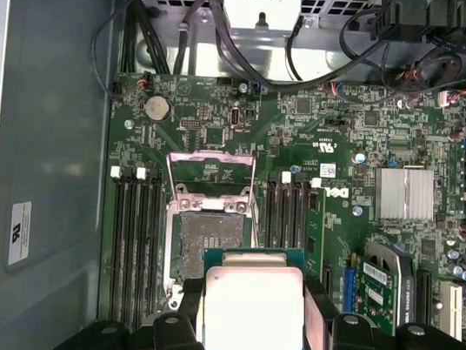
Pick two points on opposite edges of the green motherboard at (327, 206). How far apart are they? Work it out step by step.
Actual size: about 29.9 cm
Endpoints: (105, 199), (462, 211)
Size in pixels = sqrt((462 - 105)^2 + (211 - 199)^2) = 357 px
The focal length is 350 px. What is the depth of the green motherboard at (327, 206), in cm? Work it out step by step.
Distance from the camera = focal length * actual size / size in pixels = 350 * 29.9 / 357 = 29.3 cm
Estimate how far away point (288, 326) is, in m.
0.147
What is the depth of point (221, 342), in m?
0.147
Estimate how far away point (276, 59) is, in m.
0.308
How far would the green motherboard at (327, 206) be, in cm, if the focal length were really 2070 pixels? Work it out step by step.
Distance from the camera = focal length * actual size / size in pixels = 2070 * 29.9 / 357 = 173.4 cm
